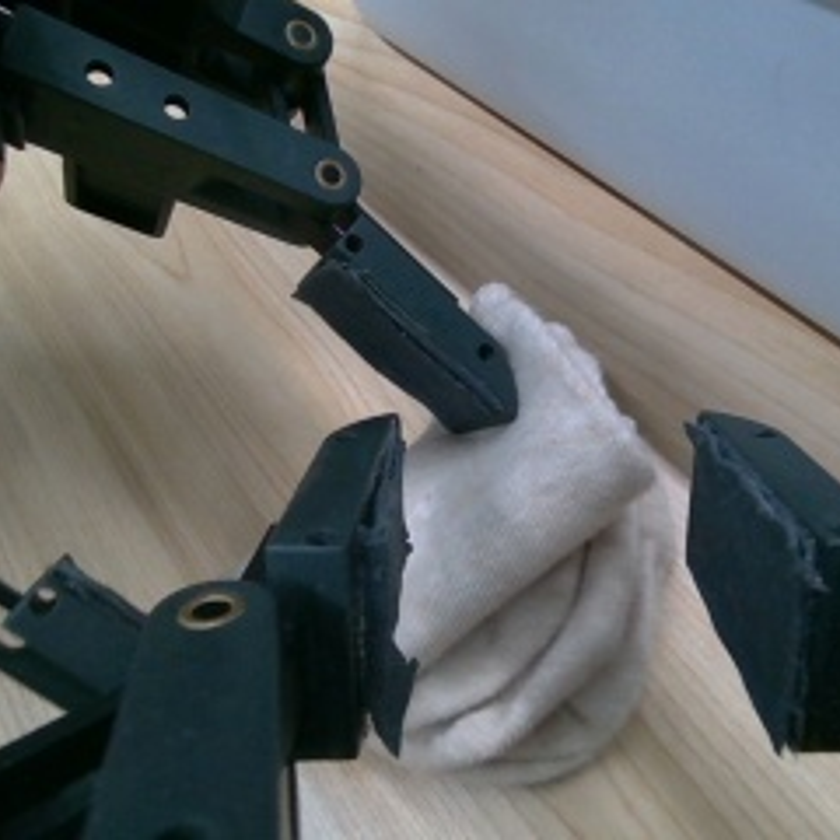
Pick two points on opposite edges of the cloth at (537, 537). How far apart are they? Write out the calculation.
Actual span ≈ 8.0 cm
Opposite edges: (526, 783), (547, 325)
Span in the image = √((547 - 526)² + (783 - 325)²) = 458 px
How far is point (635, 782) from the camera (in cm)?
13.1
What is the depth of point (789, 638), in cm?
7.3
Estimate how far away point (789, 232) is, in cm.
14.4
